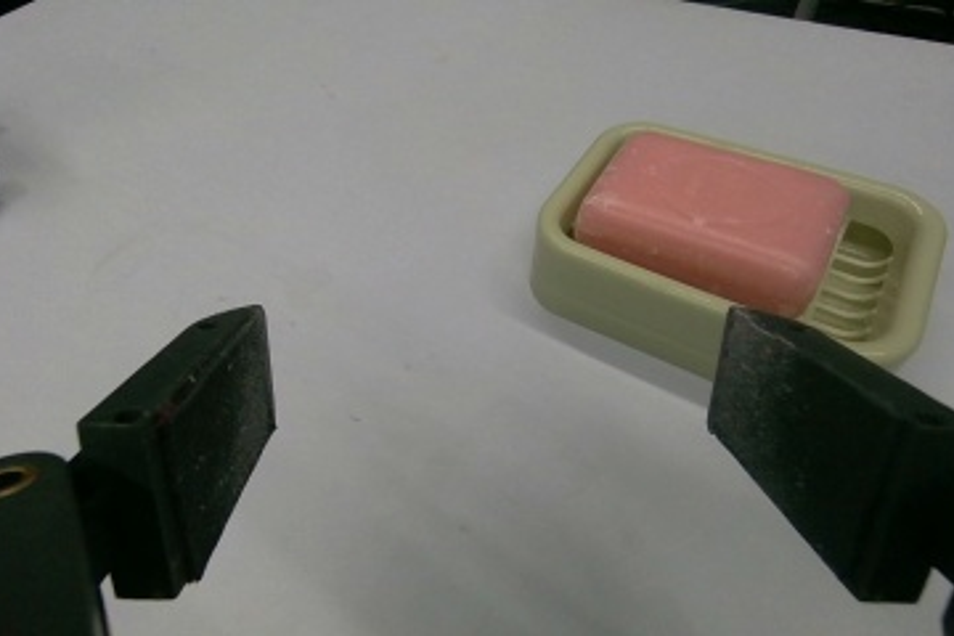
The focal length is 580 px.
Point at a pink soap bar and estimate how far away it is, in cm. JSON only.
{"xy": [724, 218], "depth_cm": 18.3}
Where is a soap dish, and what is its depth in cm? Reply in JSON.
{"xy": [658, 314], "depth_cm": 19.1}
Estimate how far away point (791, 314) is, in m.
0.176
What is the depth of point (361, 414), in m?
0.204
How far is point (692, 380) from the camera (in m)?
0.199
